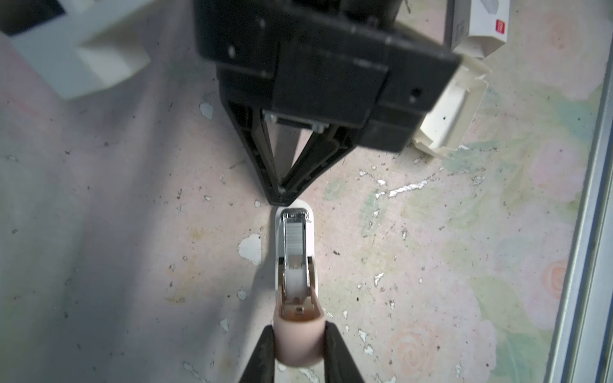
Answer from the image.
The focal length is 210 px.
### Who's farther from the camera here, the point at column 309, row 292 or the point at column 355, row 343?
the point at column 355, row 343

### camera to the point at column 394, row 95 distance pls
57 mm

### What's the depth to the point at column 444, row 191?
169 mm

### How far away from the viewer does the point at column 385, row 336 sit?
163 mm

